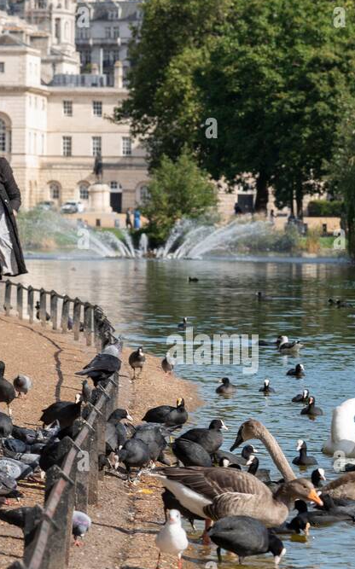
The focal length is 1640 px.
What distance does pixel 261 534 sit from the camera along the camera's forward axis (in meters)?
11.6

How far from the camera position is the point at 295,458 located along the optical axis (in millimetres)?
16851

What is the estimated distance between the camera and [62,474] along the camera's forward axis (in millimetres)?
9535

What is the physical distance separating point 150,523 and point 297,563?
151 cm

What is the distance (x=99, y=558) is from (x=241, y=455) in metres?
5.12

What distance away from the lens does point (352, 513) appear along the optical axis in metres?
13.9

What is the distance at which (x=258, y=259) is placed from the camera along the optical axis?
73.6 metres

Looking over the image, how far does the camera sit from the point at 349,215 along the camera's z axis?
57.1m

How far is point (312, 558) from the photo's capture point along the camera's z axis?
40.3 feet

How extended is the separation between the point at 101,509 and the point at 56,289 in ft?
110

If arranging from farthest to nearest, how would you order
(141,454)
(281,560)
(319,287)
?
(319,287)
(141,454)
(281,560)

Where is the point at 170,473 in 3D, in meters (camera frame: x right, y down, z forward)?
(-0.06, 1.44, 12.48)

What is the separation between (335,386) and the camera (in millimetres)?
23693

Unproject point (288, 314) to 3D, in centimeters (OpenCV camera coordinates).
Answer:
(251, 67, 3705)

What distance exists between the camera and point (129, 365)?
23.8m

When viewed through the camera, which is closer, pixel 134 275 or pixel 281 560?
pixel 281 560

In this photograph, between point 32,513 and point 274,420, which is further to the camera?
point 274,420

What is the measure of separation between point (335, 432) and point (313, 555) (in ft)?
15.8

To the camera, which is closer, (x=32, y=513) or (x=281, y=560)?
(x=32, y=513)

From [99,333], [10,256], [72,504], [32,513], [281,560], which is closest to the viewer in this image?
[32,513]

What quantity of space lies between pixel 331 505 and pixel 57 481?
4931mm

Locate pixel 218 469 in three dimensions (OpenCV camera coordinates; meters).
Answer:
(0.31, 1.42, 12.56)

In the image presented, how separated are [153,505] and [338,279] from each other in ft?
125
